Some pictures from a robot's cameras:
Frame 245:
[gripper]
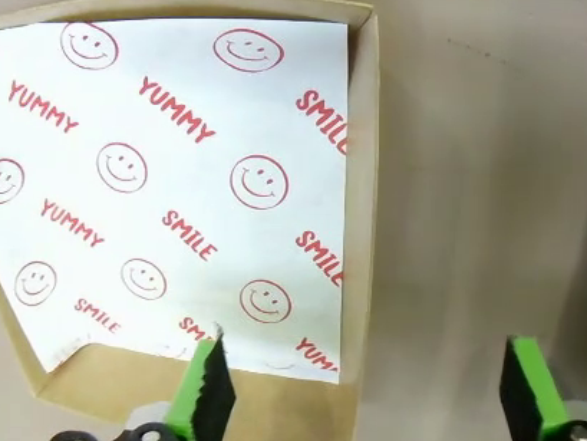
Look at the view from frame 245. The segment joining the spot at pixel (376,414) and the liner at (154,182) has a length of 116 mm.
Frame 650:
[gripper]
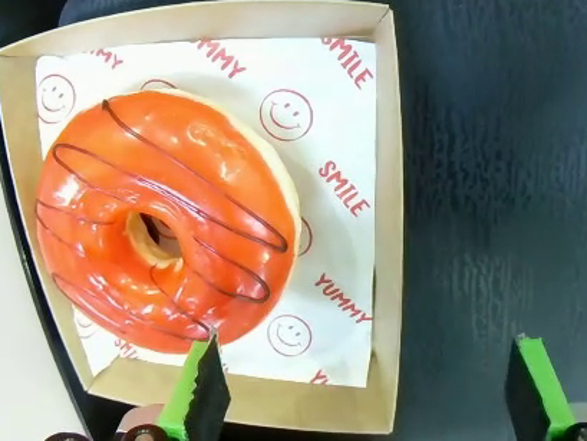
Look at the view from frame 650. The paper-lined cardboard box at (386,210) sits 165 mm from the camera.
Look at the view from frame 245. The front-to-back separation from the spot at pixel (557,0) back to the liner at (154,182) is 48 mm.
